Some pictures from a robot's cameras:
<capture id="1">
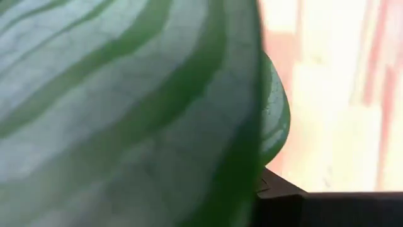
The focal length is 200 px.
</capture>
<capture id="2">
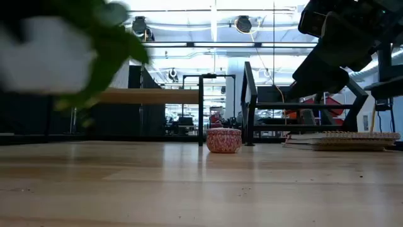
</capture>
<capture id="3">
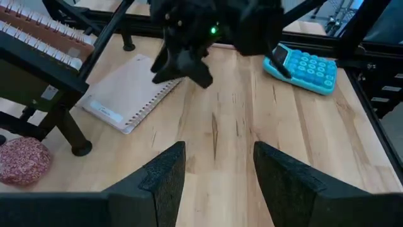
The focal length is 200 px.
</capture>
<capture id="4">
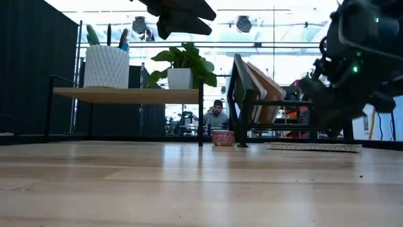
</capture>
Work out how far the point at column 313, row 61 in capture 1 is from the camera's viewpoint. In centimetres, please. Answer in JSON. {"value_cm": 21.1}
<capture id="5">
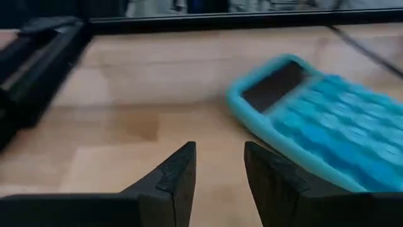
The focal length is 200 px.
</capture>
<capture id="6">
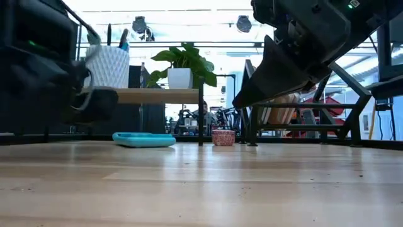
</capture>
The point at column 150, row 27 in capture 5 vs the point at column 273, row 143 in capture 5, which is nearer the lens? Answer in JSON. {"value": "point at column 273, row 143 in capture 5"}
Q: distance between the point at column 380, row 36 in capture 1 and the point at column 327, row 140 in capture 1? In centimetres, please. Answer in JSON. {"value_cm": 11.3}
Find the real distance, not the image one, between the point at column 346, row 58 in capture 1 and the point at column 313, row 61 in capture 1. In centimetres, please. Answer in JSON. {"value_cm": 3.1}
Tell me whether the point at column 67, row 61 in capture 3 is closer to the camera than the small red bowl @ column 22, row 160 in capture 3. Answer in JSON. {"value": true}
